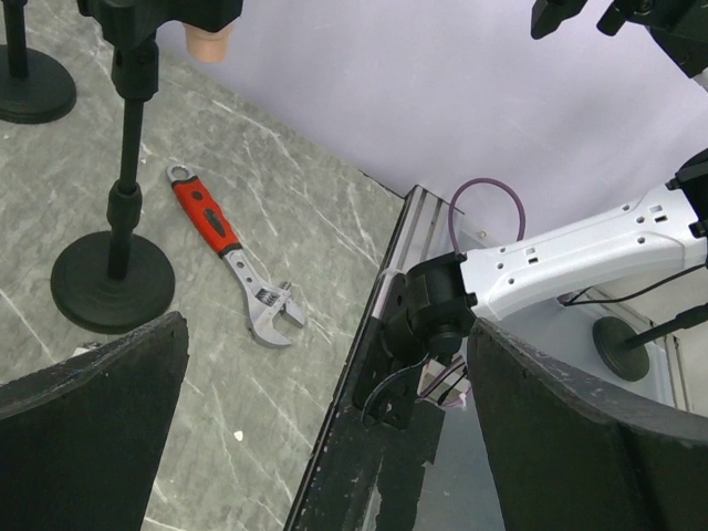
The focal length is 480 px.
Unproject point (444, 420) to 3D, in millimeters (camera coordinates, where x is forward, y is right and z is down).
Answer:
(558, 105, 181)

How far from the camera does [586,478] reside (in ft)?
0.260

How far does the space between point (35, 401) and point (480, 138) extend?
2.220 ft

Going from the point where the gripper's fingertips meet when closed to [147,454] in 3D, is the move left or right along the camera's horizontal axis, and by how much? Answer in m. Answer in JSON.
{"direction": "left", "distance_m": 0.042}

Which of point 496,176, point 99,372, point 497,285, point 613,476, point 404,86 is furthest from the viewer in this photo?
point 496,176

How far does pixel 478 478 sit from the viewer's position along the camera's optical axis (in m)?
0.539

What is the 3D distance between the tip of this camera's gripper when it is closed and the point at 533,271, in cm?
33.0

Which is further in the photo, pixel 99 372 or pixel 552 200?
pixel 552 200

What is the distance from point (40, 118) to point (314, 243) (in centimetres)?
33.7

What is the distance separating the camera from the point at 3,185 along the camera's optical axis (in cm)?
46.4

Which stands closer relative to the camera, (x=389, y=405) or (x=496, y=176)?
(x=389, y=405)

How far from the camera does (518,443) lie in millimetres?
108

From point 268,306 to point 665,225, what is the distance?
37.6cm

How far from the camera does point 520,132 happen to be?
25.84 inches

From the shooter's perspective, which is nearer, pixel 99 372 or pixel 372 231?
pixel 99 372

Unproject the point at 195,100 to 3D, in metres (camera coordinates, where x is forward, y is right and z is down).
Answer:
(0.645, -0.216, -0.225)

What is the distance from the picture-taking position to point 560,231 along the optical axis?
1.433 ft

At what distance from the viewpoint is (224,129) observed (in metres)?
0.640

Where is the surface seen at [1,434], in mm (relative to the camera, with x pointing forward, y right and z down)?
(65, -49, 24)

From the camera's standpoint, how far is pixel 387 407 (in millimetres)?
515

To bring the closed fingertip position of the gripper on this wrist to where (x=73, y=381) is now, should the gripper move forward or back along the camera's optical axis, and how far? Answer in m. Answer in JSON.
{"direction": "back", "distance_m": 0.061}

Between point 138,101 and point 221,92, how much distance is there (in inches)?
16.67

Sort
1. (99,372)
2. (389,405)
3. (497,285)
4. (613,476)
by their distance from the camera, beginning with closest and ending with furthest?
(613,476) < (99,372) < (497,285) < (389,405)

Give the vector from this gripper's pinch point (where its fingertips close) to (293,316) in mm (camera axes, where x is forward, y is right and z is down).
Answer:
(376, -58, 38)

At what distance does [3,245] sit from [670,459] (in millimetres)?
527

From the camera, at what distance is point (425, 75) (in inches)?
25.14

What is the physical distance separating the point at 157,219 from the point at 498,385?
482 mm
